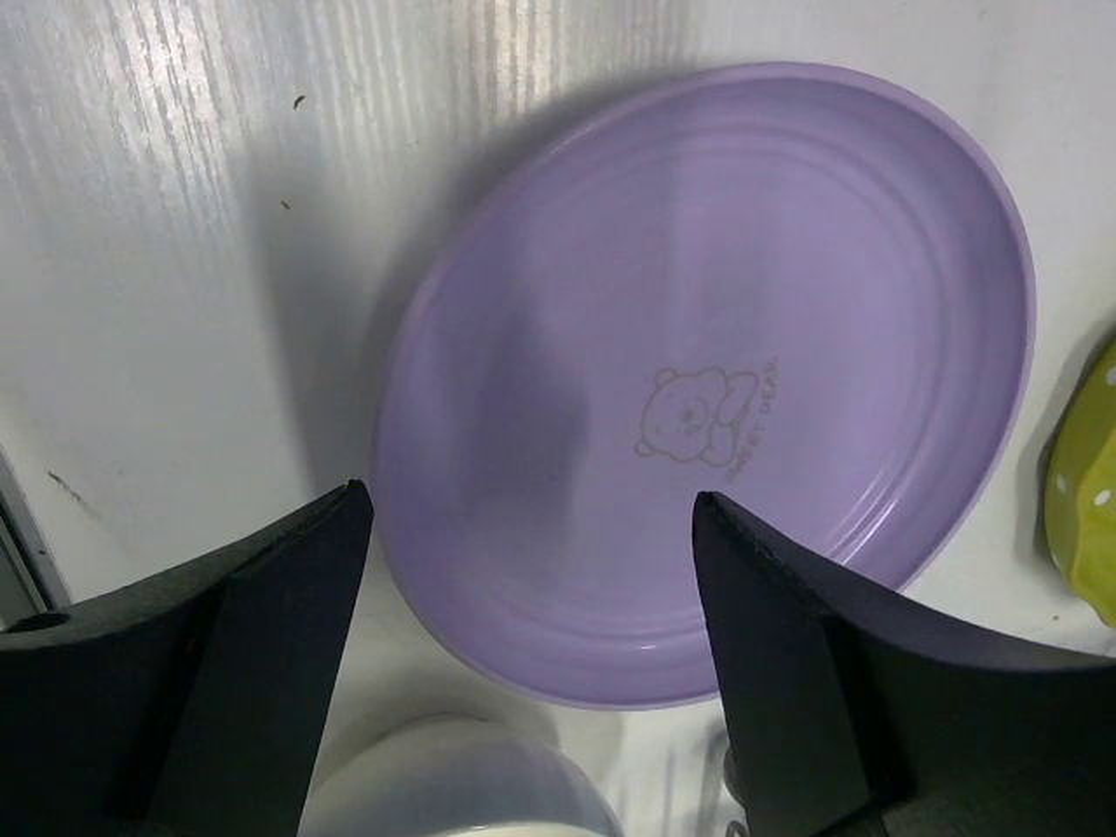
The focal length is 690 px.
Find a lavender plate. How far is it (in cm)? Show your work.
Location: (754, 288)
Edge pixels: (389, 559), (1010, 200)
Size in pixels = √((1010 - 389)² + (559 - 200)²) = 717 px
Real size ≈ 20.8 cm
Depth = focal length × real size / size in pixels = 690 × 20.8 / 717 = 20.0 cm
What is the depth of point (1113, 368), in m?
0.244
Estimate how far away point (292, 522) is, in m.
0.120
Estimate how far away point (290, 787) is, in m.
0.109
